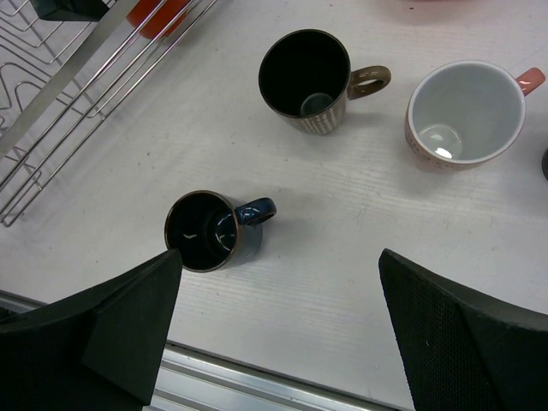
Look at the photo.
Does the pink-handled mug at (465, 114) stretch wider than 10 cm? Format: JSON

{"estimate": false}

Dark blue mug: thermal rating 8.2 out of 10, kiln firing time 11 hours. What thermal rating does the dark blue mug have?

8.2 out of 10

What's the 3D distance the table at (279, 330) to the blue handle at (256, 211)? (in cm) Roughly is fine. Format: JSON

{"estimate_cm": 13}

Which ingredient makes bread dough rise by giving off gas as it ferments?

Yeast

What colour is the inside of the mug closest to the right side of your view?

White

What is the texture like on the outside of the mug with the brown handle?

It has a ribbed, patterned texture on its outer side.

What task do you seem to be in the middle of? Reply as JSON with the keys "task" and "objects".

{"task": "picking up or arranging mugs, perhaps with the wire rack", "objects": ["mugs", "wire rack"]}

